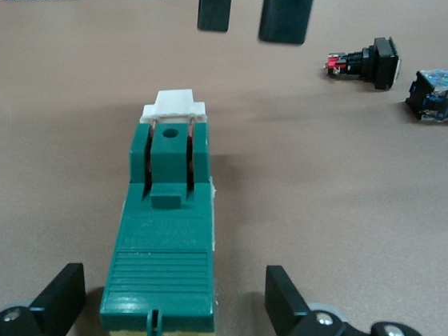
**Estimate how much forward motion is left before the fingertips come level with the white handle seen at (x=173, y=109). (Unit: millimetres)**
around 32 mm

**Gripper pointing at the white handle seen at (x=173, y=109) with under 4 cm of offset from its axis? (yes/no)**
no

